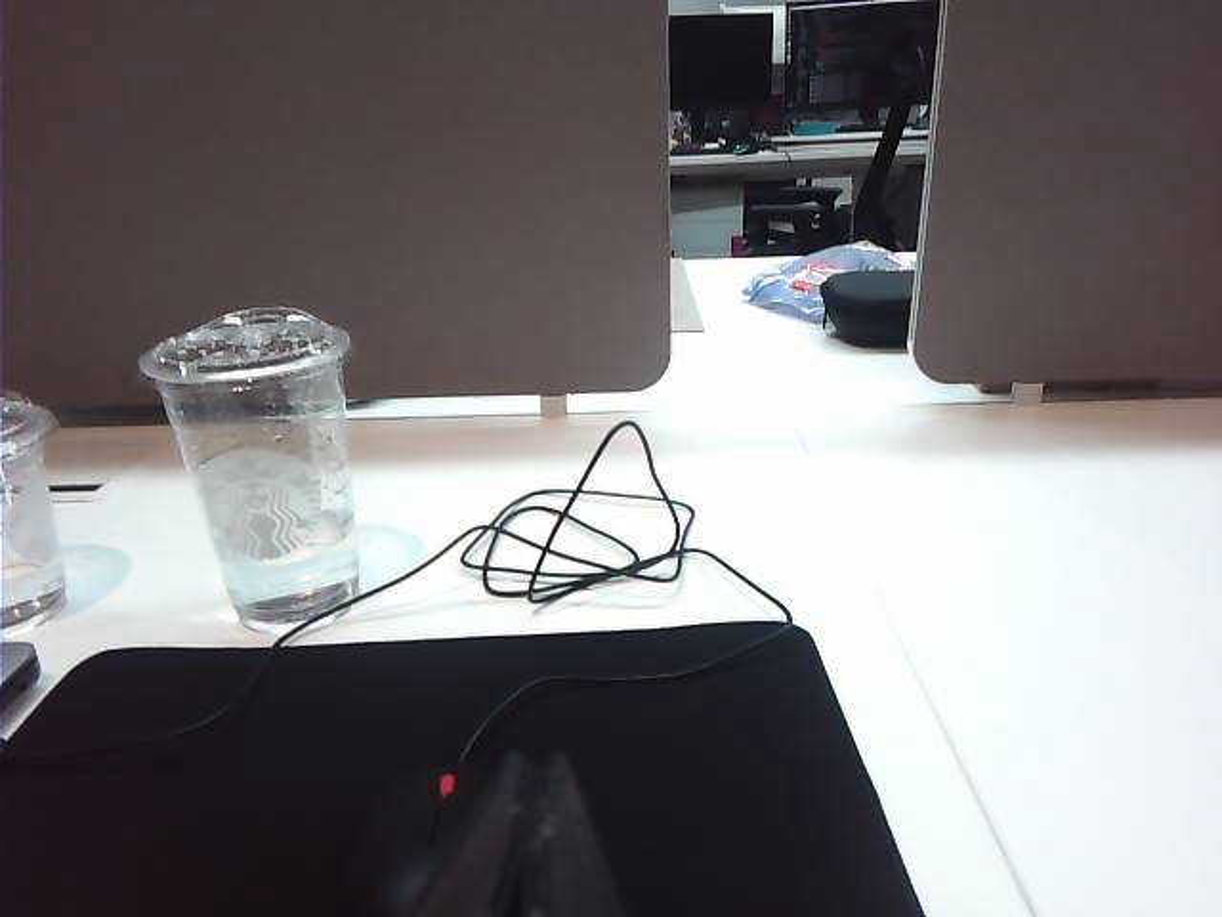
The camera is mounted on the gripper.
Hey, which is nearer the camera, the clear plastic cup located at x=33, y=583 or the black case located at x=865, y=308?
clear plastic cup
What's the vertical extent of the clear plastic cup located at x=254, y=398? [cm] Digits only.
15.1
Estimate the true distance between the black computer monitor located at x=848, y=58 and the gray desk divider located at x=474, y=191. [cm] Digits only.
299.0
